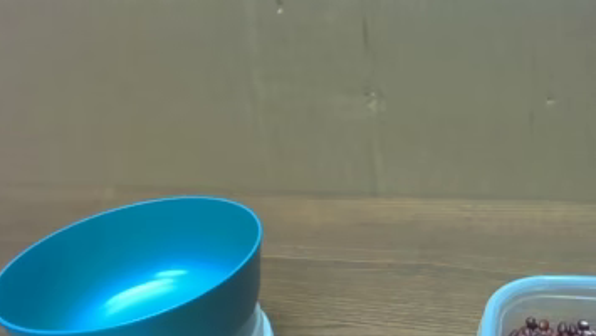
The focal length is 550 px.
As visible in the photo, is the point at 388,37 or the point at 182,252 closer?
the point at 182,252

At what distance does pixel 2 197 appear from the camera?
83.4 centimetres

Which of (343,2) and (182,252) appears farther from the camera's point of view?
(343,2)

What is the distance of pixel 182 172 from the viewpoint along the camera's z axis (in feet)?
2.494

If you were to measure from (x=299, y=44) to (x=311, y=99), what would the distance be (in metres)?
0.064

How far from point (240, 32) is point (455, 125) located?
0.270m

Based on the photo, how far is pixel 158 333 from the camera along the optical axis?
0.294 meters

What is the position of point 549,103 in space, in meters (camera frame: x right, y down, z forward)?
(0.263, -0.068, 0.548)

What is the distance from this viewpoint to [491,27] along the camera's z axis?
1.796ft

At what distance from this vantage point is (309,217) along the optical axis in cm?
62.5

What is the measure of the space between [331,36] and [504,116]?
209 millimetres

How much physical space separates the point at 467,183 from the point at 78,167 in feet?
1.825

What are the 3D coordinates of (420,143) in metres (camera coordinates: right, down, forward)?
(0.142, -0.028, 0.618)

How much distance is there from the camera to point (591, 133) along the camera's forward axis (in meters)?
0.541

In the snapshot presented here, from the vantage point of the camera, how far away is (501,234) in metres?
0.529

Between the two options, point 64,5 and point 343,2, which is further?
point 64,5

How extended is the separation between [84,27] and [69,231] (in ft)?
1.342

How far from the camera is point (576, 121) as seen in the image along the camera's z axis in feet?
1.781

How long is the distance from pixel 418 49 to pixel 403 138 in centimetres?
10.1

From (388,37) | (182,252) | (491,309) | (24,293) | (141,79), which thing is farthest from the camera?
(141,79)

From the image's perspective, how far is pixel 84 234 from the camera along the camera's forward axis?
1.374ft

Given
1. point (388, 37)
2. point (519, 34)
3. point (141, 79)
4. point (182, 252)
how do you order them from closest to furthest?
point (182, 252), point (519, 34), point (388, 37), point (141, 79)

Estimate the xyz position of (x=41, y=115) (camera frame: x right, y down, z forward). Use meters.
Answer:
(-0.360, -0.073, 0.819)
